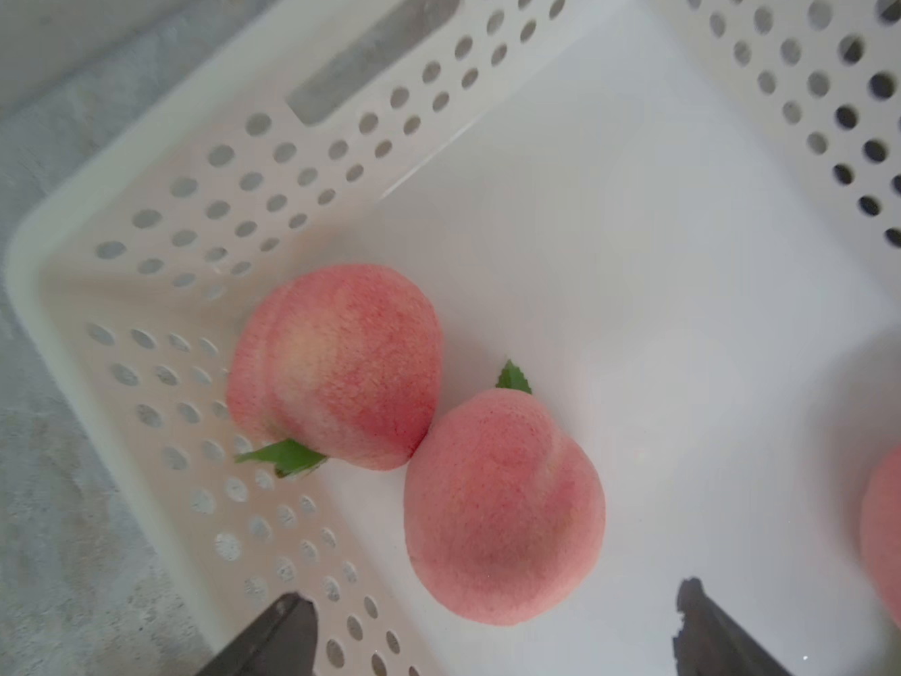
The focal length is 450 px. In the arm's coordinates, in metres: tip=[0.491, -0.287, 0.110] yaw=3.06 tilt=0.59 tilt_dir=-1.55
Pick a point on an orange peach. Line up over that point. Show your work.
Orange peach: at (503, 481)
Where the gripper would land: (506, 563)
Gap right in the picture ≈ -0.001 m
Gap up in the picture ≈ 0.020 m
Picture right, in the arm's axes = (cos(yaw), sin(yaw)) = (cos(3.06), sin(3.06)) = (-0.997, 0.082)
Picture up, in the arm's axes = (-sin(yaw), cos(yaw)) = (-0.082, -0.997)
Move = gap right * picture right + gap up * picture up = -0.001 * (-0.997, 0.082) + 0.020 * (-0.082, -0.997) = (-0.001, -0.020) m
New position = tip + move = (0.491, -0.287) + (-0.001, -0.020) = (0.490, -0.307) m
Length of the move = sqrt((-0.001)^2 + (-0.020)^2) = 0.02002 m
Lined up already (within 0.02 m)? 0.02002 >= 0.02, so no
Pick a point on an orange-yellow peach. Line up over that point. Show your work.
Orange-yellow peach: at (336, 366)
Where the gripper would land: (506, 563)
Gap right in the picture ≈ -0.047 m
Gap up in the picture ≈ 0.050 m
Picture right, in the arm's axes = (cos(yaw), sin(yaw)) = (cos(3.06), sin(3.06)) = (-0.997, 0.082)
Picture up, in the arm's axes = (-sin(yaw), cos(yaw)) = (-0.082, -0.997)
Move = gap right * picture right + gap up * picture up = -0.047 * (-0.997, 0.082) + 0.050 * (-0.082, -0.997) = (0.043, -0.054) m
New position = tip + move = (0.491, -0.287) + (0.043, -0.054) = (0.534, -0.341) m
Length of the move = sqrt(0.043^2 + (-0.054)^2) = 0.069 m
Lined up already (within 0.02 m)? 0.069 >= 0.02, so no
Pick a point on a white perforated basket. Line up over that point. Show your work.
White perforated basket: at (751, 177)
Where the gripper would land: (506, 563)
Gap right in the picture ≈ 0.097 m
Gap up in the picture ≈ 0.124 m
Picture right, in the arm's axes = (cos(yaw), sin(yaw)) = (cos(3.06), sin(3.06)) = (-0.997, 0.082)
Picture up, in the arm's axes = (-sin(yaw), cos(yaw)) = (-0.082, -0.997)
Move = gap right * picture right + gap up * picture up = 0.097 * (-0.997, 0.082) + 0.124 * (-0.082, -0.997) = (-0.107, -0.116) m
New position = tip + move = (0.491, -0.287) + (-0.107, -0.116) = (0.384, -0.403) m
Length of the move = sqrt((-0.107)^2 + (-0.116)^2) = 0.158 m
Lined up already (within 0.02 m)? 0.158 >= 0.02, so no
